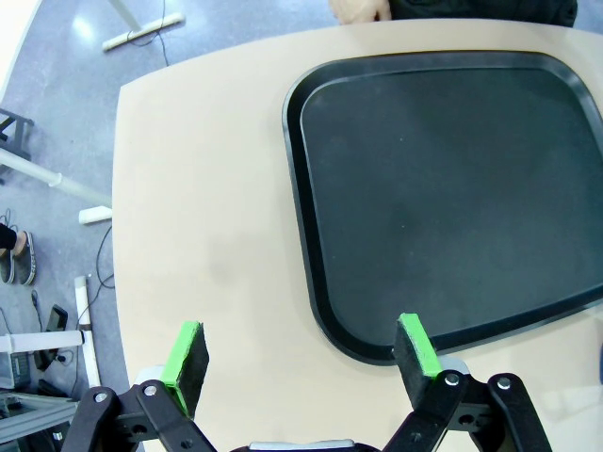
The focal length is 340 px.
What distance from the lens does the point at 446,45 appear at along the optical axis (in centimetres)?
29.9

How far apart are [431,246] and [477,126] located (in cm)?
12.4

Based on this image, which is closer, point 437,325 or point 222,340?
point 437,325

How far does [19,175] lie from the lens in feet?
4.69

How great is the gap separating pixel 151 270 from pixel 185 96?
179mm

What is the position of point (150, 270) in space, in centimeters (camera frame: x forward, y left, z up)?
(29.1, 13.8, -3.5)

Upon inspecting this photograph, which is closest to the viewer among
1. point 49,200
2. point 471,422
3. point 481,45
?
point 471,422

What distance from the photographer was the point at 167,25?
142.9 centimetres

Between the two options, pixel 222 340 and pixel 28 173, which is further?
pixel 28 173

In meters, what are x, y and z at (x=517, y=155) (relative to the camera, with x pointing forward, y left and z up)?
(0.266, -0.202, 0.071)

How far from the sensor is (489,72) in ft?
0.93

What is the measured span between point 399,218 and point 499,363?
15.5 centimetres

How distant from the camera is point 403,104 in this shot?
0.942 ft

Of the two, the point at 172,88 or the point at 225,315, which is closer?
the point at 225,315

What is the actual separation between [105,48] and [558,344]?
6.917 feet

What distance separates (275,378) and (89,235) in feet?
4.50

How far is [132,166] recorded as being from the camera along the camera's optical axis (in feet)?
1.02

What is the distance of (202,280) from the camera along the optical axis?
0.931 ft

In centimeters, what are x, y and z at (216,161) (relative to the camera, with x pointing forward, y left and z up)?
(30.2, 7.7, 6.5)

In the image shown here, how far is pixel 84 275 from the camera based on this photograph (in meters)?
1.27

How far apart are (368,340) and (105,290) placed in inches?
51.91

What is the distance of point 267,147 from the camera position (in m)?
0.30

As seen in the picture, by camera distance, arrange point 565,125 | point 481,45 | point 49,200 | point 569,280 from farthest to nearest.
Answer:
point 49,200 → point 481,45 → point 565,125 → point 569,280
